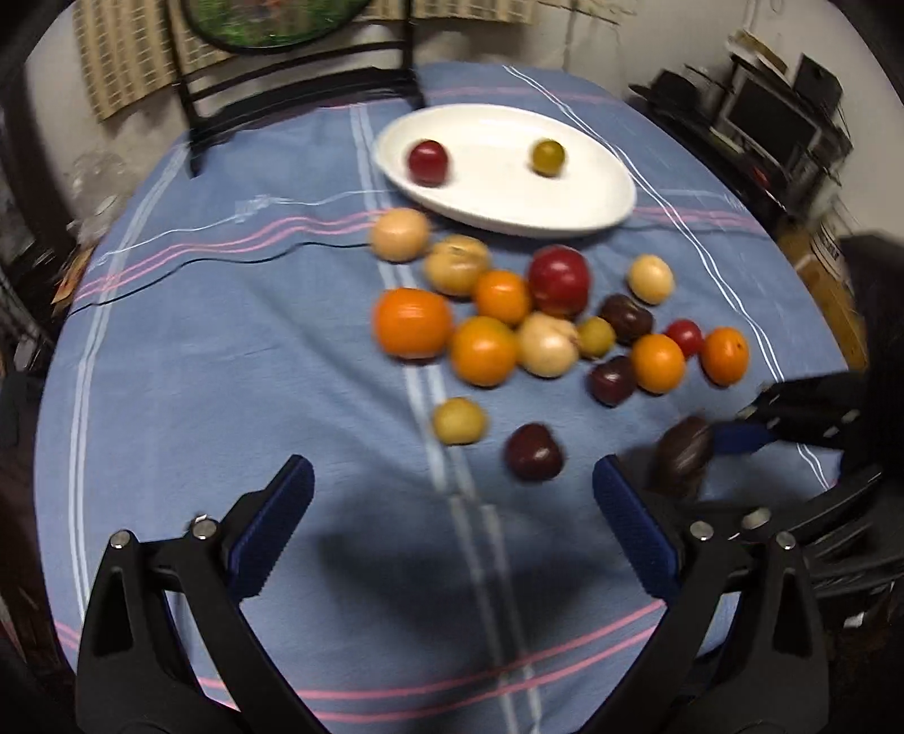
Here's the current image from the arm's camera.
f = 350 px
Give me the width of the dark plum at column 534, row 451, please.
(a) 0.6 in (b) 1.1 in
b
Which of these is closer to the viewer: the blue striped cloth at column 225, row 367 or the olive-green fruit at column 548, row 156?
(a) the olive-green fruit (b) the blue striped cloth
b
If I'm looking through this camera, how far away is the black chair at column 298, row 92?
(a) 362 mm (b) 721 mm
a
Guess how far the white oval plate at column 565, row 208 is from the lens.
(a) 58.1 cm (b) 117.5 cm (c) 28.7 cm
c
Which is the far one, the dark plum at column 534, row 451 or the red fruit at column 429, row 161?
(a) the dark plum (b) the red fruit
b
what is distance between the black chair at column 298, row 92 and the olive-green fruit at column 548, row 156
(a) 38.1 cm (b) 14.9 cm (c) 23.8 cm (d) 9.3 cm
a
